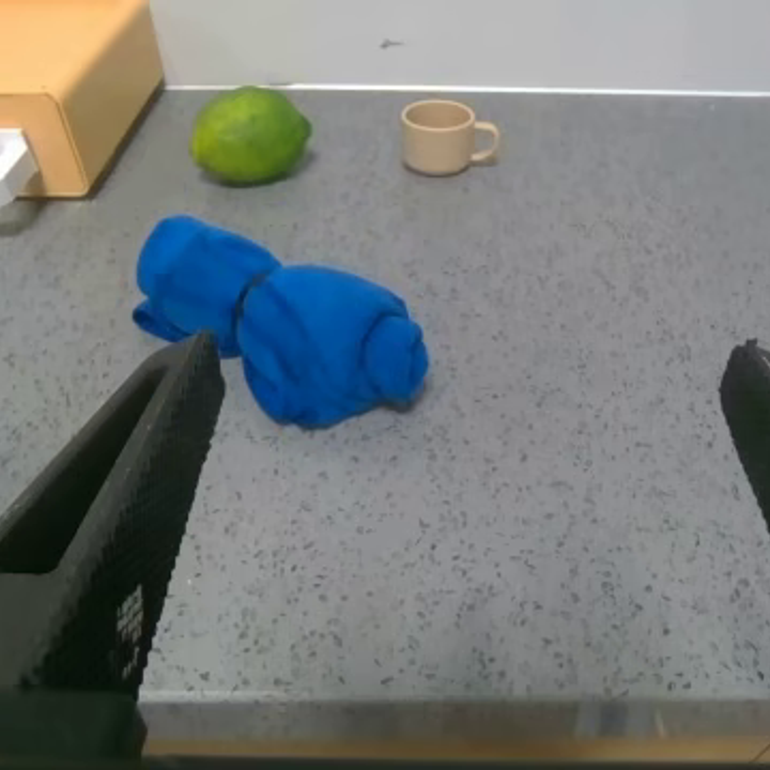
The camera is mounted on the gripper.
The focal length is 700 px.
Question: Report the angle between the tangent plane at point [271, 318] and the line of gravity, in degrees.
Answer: 48°

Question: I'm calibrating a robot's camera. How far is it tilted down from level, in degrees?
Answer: 44°

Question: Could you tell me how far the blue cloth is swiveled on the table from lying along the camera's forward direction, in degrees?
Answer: 51°

